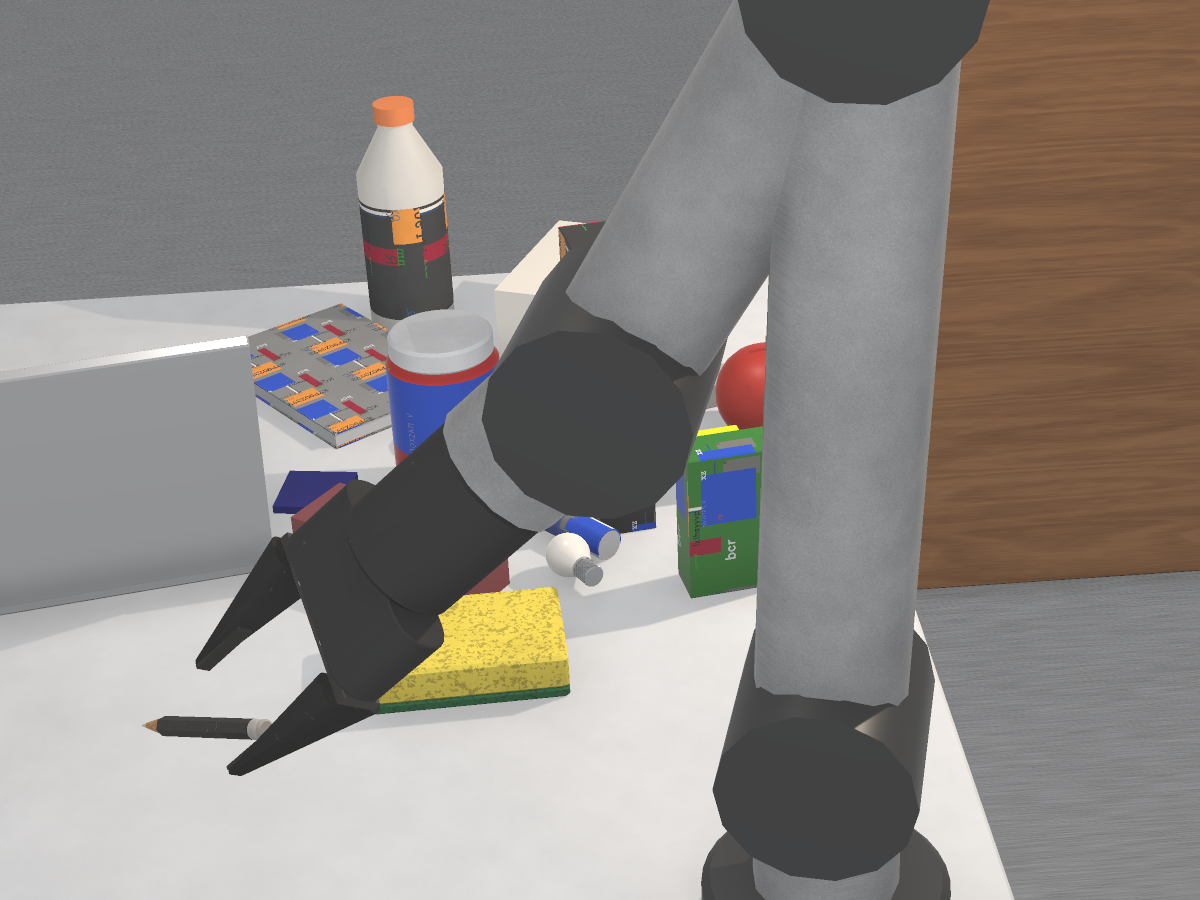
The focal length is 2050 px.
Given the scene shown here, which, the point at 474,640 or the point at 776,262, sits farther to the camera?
the point at 474,640

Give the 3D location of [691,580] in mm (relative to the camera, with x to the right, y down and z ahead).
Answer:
(55, 78, 1230)

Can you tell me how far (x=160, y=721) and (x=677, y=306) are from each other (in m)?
0.371

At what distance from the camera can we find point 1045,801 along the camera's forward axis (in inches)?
92.24

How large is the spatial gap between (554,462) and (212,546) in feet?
1.485

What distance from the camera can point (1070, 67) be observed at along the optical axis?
93.78 inches

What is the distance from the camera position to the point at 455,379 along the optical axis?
50.55 inches

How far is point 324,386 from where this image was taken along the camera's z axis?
1474 mm

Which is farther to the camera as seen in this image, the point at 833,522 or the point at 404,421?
the point at 404,421

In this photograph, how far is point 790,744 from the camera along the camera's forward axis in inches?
34.34

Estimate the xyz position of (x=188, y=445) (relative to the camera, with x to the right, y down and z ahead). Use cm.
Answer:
(-23.5, -0.3, 117.1)

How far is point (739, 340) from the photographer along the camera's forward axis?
5.043 feet

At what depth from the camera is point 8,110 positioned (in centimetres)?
454.7

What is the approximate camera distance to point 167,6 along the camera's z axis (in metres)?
5.179

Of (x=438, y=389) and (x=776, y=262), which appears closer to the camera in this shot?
(x=776, y=262)

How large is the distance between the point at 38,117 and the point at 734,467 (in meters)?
3.627

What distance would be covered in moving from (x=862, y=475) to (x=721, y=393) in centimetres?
56.2
